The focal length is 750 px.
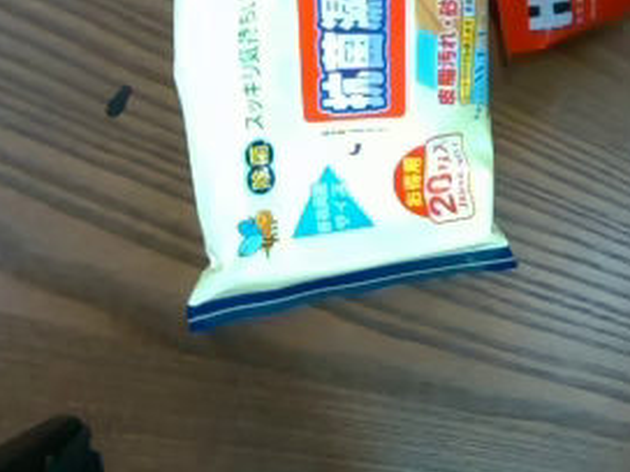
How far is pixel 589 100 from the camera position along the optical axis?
0.35m

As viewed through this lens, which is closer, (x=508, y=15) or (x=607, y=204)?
(x=508, y=15)

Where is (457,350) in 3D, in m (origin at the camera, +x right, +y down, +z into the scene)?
(0.067, 0.054, 0.351)

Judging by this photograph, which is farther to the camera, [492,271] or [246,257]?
[492,271]

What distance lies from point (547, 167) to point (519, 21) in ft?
0.24

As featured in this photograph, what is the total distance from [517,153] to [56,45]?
195 millimetres

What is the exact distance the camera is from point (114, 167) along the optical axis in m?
0.30

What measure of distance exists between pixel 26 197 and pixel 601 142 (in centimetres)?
25.0

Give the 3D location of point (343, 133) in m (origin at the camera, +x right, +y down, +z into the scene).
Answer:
(0.012, -0.040, 0.293)

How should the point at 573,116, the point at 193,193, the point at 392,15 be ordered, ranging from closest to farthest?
1. the point at 392,15
2. the point at 193,193
3. the point at 573,116

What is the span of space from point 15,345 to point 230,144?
0.11m

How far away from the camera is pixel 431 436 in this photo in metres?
0.36

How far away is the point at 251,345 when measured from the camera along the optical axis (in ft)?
1.07

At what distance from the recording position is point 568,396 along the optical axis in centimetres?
37.2

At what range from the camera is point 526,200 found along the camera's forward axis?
0.35 metres

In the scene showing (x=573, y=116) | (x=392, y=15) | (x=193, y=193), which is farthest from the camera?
(x=573, y=116)

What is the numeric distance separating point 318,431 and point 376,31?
0.570 ft

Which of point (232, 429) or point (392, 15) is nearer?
point (392, 15)

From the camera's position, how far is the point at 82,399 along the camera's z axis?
0.32 metres

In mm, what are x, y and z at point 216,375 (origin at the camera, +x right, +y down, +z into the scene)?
(-38, 57, 326)

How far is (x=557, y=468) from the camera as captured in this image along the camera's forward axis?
0.38m

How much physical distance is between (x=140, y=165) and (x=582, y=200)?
0.664 feet

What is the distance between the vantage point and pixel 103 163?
0.30 m
